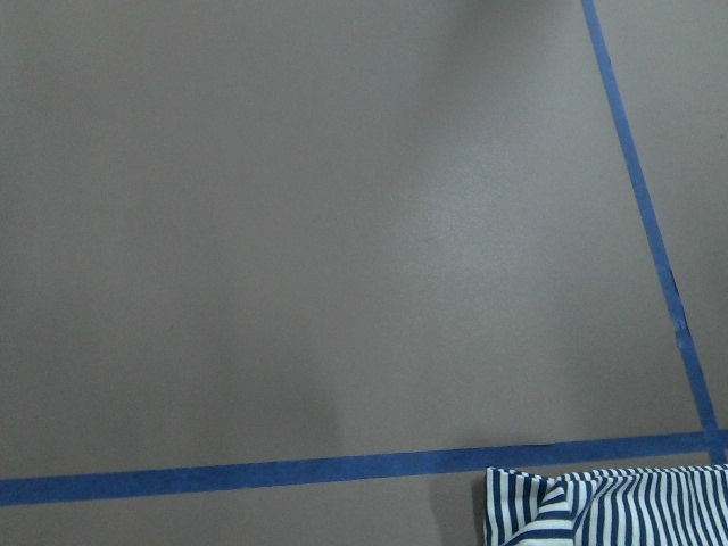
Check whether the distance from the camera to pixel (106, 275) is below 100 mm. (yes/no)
no

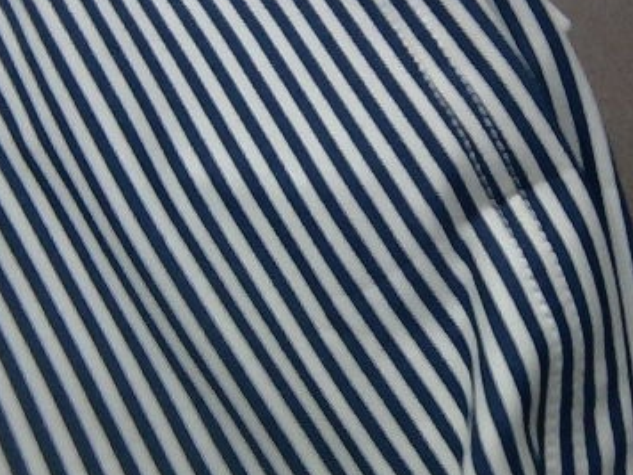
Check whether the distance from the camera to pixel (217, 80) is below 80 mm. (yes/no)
no

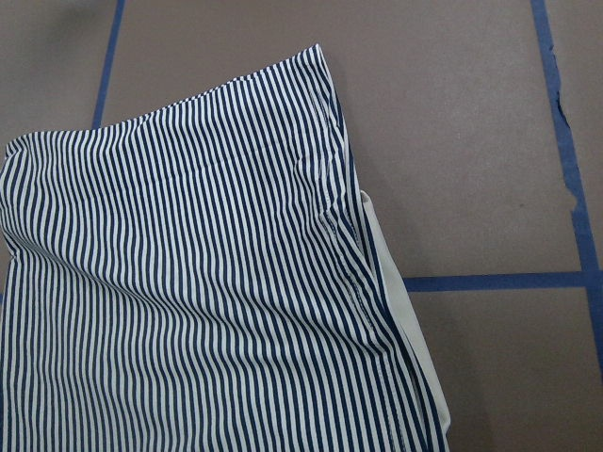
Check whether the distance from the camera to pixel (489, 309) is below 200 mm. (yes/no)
no

